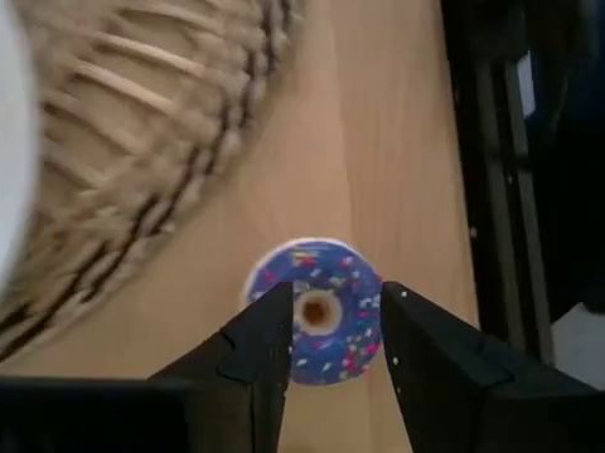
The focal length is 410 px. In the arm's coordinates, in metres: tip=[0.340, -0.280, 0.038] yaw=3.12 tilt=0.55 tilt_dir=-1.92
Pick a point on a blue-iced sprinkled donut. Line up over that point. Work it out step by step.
Blue-iced sprinkled donut: at (329, 272)
Spot straight below the gripper: (315, 301)
Error right in the picture ≈ 0.004 m
Error up in the picture ≈ 0.008 m
Picture right, in the arm's axes = (cos(yaw), sin(yaw)) = (cos(3.12), sin(3.12)) = (-1.000, 0.022)
Picture up, in the arm's axes = (-sin(yaw), cos(yaw)) = (-0.022, -1.000)
Move = error right × picture right + error up × picture up = 0.004 × (-1.000, 0.022) + 0.008 × (-0.022, -1.000) = (-0.004, -0.008) m
New position = tip + move = (0.340, -0.280) + (-0.004, -0.008) = (0.336, -0.288) m
Length of the move = √((-0.004)² + (-0.008)²) = 0.009 m
Lined up before the move (within 0.02 m)? 0.009 < 0.02, so yes
